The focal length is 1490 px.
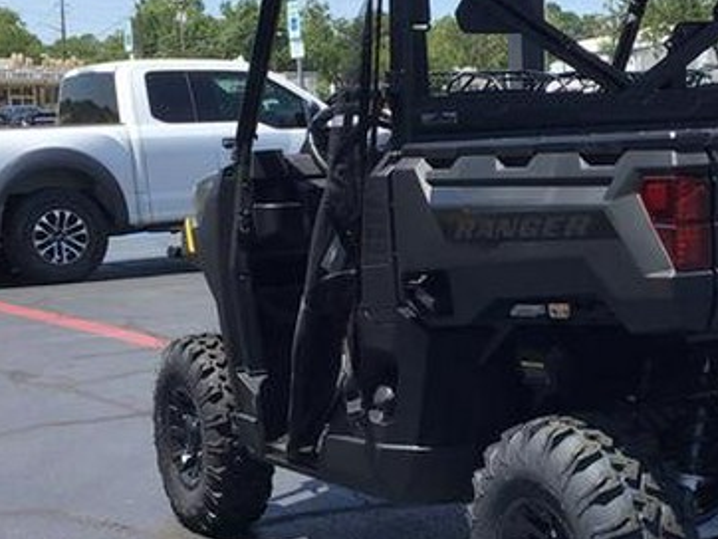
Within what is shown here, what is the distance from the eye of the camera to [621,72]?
4827 mm

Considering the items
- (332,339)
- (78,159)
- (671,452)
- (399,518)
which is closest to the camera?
(671,452)

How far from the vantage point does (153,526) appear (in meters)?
6.33

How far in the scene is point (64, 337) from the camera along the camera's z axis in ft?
37.9

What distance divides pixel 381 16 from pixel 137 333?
739 cm

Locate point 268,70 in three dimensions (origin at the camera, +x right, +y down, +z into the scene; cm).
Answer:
(-31, -70, 533)

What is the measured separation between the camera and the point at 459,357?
4.40 m

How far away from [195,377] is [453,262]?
2.04m

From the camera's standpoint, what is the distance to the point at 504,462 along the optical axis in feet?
13.3

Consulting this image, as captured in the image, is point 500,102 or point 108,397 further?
point 108,397

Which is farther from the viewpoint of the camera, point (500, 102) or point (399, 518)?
point (399, 518)

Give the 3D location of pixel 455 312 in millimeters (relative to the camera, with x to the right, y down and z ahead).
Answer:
(269, 119, 4149)

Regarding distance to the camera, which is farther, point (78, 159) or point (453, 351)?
point (78, 159)

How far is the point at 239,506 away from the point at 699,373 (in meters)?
2.27

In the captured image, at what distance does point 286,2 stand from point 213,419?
1.59 metres

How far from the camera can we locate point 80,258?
15.3 meters

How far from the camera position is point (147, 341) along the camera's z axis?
36.6 feet

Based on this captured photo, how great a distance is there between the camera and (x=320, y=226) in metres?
4.79

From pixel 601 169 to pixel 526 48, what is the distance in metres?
1.18

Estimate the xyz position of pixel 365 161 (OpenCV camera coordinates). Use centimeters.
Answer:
(2, -33, 453)

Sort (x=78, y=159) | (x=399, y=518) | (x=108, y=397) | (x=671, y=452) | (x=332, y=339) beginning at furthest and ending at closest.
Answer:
(x=78, y=159) > (x=108, y=397) > (x=399, y=518) > (x=332, y=339) > (x=671, y=452)

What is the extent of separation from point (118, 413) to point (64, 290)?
20.2ft

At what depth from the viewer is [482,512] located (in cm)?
415
